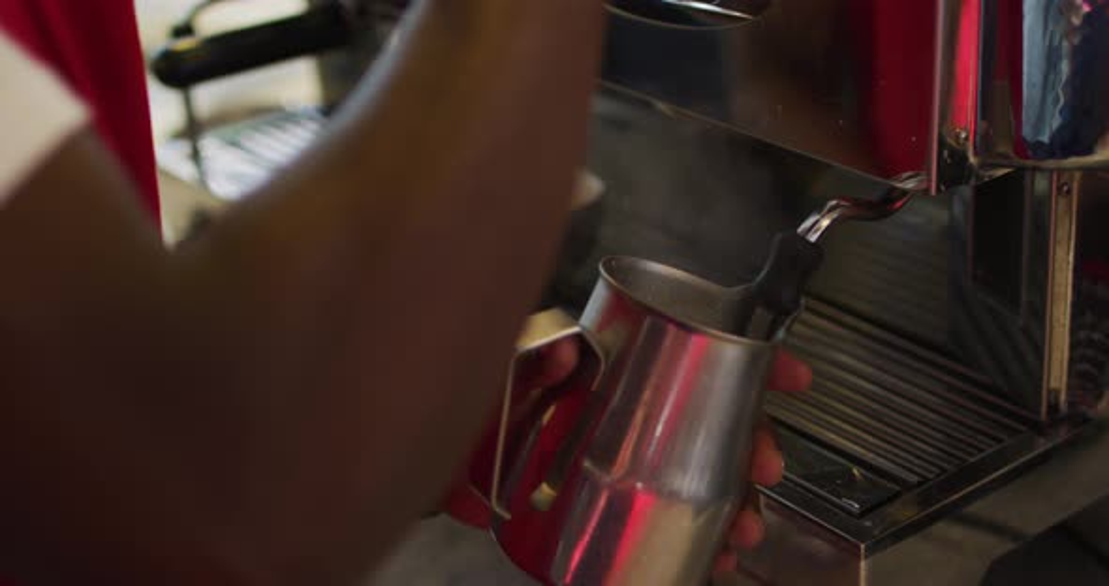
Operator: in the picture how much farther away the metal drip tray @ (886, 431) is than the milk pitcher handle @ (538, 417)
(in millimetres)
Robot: Along the optical axis, the metal drip tray @ (886, 431) lies beyond the milk pitcher handle @ (538, 417) by 195 mm.
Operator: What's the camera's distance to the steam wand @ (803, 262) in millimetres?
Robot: The z-distance from the camera to the steam wand @ (803, 262) is 992 mm.
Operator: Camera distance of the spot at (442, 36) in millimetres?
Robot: The spot at (442, 36) has a depth from the camera of 689 mm.
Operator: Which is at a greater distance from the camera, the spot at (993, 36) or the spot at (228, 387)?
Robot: Of the spot at (993, 36) and the spot at (228, 387), the more distant from the viewpoint is the spot at (993, 36).
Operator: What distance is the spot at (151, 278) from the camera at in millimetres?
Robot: The spot at (151, 278) lies at roughly 665 mm from the camera.
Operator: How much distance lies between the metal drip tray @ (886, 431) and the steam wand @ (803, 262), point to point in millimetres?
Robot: The Euclidean distance from the metal drip tray @ (886, 431) to the steam wand @ (803, 262) measures 208 mm.
